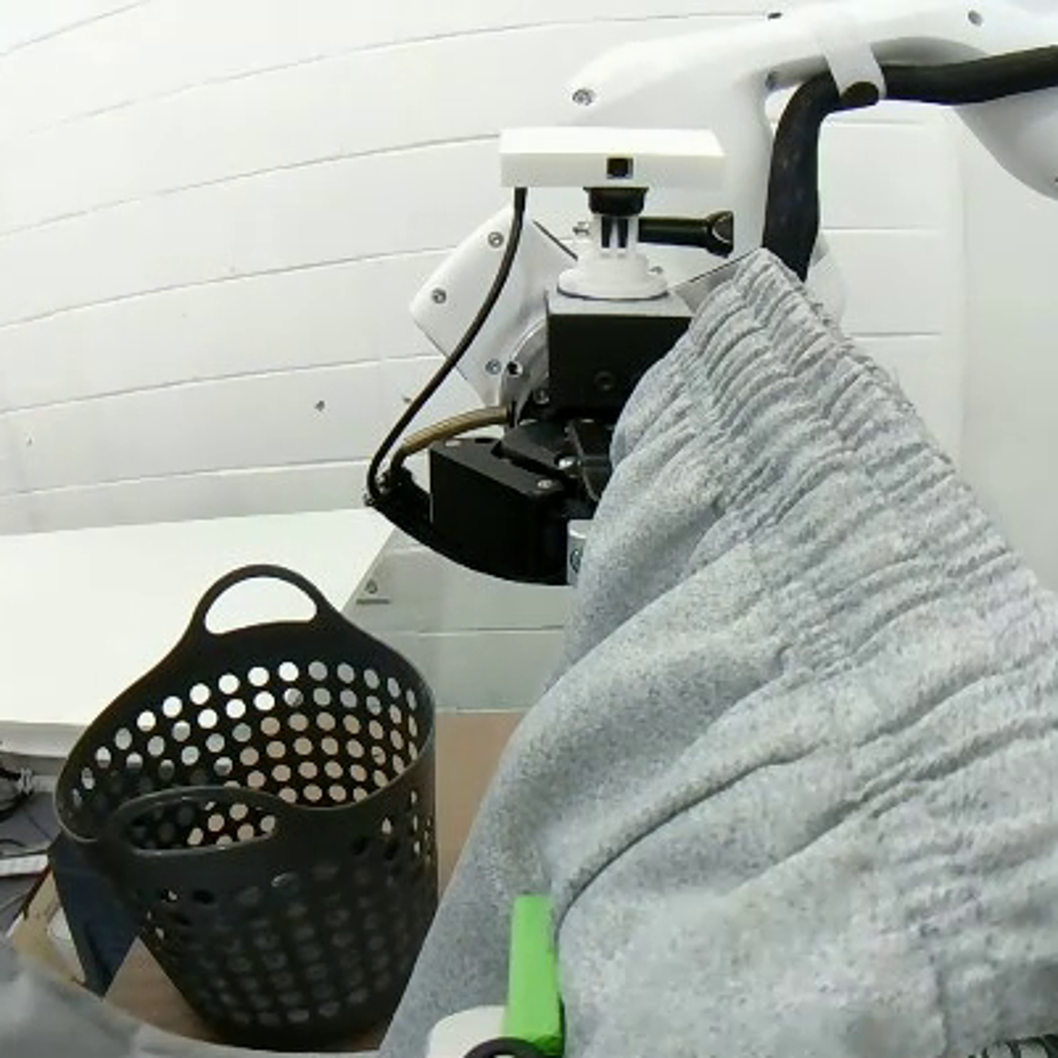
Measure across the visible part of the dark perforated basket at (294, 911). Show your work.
Actual span ≈ 24.3 cm
Opposite edges: (160, 961), (413, 671)
Apparent span = √((413 − 160)² + (961 − 671)²) = 385 px
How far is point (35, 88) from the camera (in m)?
1.488
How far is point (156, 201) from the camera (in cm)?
158.9
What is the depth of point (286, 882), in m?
0.486
